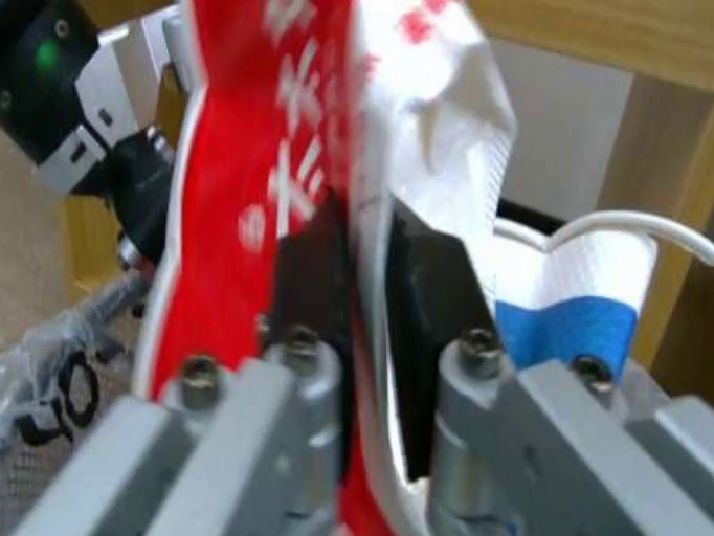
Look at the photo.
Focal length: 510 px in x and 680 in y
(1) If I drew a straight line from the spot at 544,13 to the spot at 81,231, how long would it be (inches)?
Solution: 20.4 in
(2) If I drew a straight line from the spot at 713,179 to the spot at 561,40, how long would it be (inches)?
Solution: 4.3 in
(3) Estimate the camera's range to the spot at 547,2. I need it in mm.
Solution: 314 mm
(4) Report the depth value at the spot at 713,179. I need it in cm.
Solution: 31.5 cm
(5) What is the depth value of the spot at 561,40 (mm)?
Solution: 318 mm
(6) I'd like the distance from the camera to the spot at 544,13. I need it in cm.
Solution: 31.6 cm
